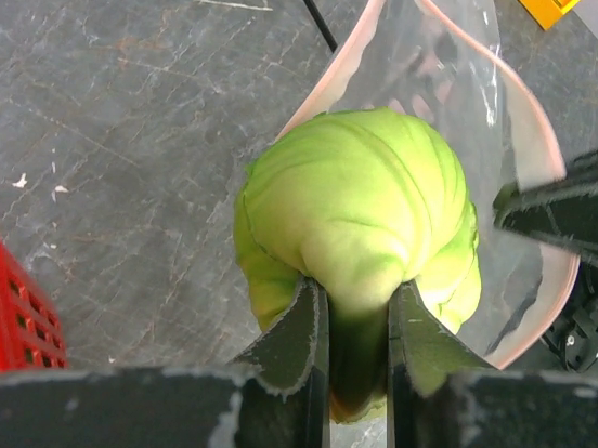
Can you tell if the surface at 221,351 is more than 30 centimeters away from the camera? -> Yep
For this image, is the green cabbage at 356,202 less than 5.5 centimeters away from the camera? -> Nope
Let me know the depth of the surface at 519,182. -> It's 15.5 centimeters away.
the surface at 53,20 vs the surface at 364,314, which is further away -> It would be the surface at 53,20.
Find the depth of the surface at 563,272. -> It's about 17.3 centimeters away.
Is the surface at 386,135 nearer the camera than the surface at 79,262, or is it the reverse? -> Should be the surface at 386,135.
